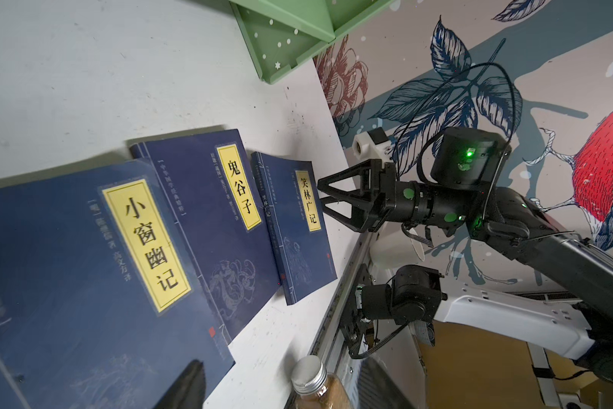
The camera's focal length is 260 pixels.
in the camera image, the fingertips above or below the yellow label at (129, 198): below
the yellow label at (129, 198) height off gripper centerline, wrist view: up 0.7 in
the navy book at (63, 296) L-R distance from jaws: left 5.0 in
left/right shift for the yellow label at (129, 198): left 4.3 in
